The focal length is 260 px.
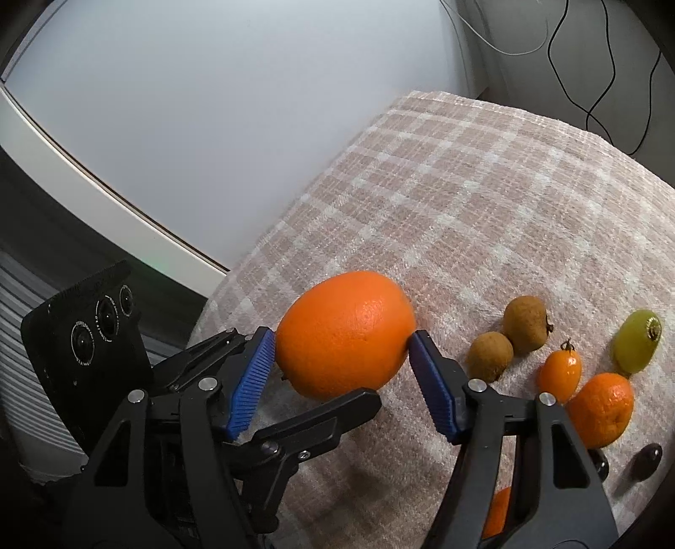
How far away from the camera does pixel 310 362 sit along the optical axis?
10.9 cm

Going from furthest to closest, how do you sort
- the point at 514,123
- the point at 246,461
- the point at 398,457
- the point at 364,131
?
the point at 364,131
the point at 514,123
the point at 398,457
the point at 246,461

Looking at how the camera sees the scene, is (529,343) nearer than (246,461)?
No

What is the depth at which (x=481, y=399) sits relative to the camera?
0.215 ft

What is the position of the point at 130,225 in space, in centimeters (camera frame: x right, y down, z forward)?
(-20.9, -4.1, 19.7)

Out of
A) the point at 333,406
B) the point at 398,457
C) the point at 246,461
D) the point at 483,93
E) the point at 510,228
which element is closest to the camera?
the point at 246,461

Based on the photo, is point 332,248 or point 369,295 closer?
point 369,295

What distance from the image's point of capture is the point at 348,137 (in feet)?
0.990

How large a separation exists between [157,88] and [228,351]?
0.239m

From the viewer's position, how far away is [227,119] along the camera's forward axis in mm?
213

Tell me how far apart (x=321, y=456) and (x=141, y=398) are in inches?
4.73

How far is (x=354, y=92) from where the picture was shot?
273 mm

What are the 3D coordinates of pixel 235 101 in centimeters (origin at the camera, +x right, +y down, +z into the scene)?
(-10.4, -16.5, 20.7)

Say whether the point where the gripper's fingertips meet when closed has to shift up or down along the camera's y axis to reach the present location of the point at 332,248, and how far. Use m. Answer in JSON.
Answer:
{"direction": "up", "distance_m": 0.052}

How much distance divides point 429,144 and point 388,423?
0.233 metres

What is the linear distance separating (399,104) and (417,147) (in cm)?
10.3

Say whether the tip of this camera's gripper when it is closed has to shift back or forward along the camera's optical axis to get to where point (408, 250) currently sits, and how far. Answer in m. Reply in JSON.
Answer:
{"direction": "forward", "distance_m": 0.049}

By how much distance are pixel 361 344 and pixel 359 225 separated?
12.7 cm

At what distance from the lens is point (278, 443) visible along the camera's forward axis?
78 mm

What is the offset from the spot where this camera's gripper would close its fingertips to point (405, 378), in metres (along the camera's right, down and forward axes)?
(0.037, 0.029, 0.009)

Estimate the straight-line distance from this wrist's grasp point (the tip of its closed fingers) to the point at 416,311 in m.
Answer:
0.054

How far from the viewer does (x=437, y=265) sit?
0.162 metres

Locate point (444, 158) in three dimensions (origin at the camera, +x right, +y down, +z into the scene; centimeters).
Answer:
(9.2, -9.4, 20.2)

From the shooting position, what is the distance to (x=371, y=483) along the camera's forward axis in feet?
0.368

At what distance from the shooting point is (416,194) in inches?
7.88

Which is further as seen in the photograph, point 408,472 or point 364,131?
point 364,131

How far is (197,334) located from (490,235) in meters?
0.307
